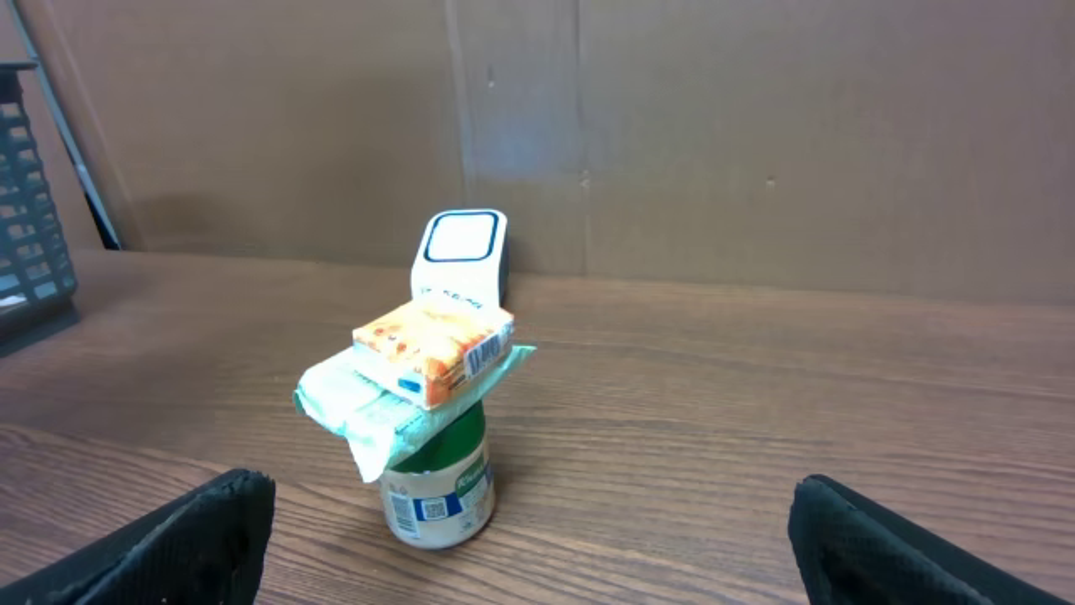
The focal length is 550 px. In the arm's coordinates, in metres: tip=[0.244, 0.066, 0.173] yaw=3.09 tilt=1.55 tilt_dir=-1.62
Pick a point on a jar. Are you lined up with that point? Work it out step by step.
Jar: at (439, 498)
Going straight down, the gripper lands: below the image
Error right in the image ≈ -0.062 m
Error up in the image ≈ 0.147 m
Image right, in the arm's axes = (cos(yaw), sin(yaw)) = (cos(3.09), sin(3.09)) = (-0.999, 0.052)
Image up, in the arm's axes = (-sin(yaw), cos(yaw)) = (-0.052, -0.999)
Move = error right × image right + error up × image up = -0.062 × (-0.999, 0.052) + 0.147 × (-0.052, -0.999) = (0.054, -0.150) m
New position = tip + move = (0.244, 0.066) + (0.054, -0.150) = (0.298, -0.084) m
Length of the move = √(0.054² + (-0.150)²) = 0.159 m
Lined up (within 0.02 m)? 0.159 ≥ 0.02, so no
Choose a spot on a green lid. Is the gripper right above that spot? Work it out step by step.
Green lid: at (457, 439)
Going straight down, the gripper lands: below the image
Error right in the image ≈ -0.049 m
Error up in the image ≈ 0.158 m
Image right, in the arm's axes = (cos(yaw), sin(yaw)) = (cos(3.09), sin(3.09)) = (-0.999, 0.052)
Image up, in the arm's axes = (-sin(yaw), cos(yaw)) = (-0.052, -0.999)
Move = error right × image right + error up × image up = -0.049 × (-0.999, 0.052) + 0.158 × (-0.052, -0.999) = (0.041, -0.160) m
New position = tip + move = (0.244, 0.066) + (0.041, -0.160) = (0.285, -0.094) m
Length of the move = √(0.041² + (-0.160)²) = 0.165 m
Lined up (within 0.02 m)? 0.165 ≥ 0.02, so no
